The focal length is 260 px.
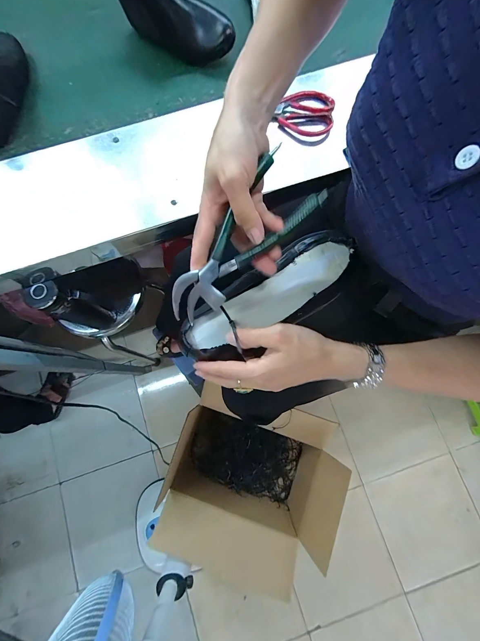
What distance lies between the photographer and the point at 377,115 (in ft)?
0.599

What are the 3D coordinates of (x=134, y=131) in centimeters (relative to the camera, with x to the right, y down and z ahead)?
(-20.8, -37.1, 51.0)

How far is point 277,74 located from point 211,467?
45.24 inches

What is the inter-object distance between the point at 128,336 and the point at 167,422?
430mm

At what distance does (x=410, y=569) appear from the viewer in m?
1.062

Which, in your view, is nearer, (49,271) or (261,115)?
(261,115)

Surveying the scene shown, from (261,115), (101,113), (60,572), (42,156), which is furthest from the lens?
(60,572)

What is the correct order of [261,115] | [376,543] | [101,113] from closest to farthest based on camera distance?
[261,115]
[101,113]
[376,543]

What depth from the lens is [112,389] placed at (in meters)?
1.185

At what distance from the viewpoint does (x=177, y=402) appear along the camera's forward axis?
1.218m

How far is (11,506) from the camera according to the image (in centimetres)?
105.1

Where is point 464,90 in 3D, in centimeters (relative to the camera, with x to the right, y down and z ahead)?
(12.7, -13.0, 14.7)

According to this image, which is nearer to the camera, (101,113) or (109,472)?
(101,113)

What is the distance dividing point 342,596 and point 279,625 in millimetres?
281

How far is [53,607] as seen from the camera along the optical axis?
944mm

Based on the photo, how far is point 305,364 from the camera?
0.251 meters

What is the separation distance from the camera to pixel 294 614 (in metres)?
1.029

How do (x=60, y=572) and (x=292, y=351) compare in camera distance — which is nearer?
(x=292, y=351)

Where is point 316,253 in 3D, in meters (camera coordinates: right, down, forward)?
(0.096, -0.083, 0.323)

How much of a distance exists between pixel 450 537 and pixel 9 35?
213.8cm

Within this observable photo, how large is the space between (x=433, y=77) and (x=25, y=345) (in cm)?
70.3

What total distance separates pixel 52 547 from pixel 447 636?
5.198 feet

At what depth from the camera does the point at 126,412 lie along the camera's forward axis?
46.15 inches
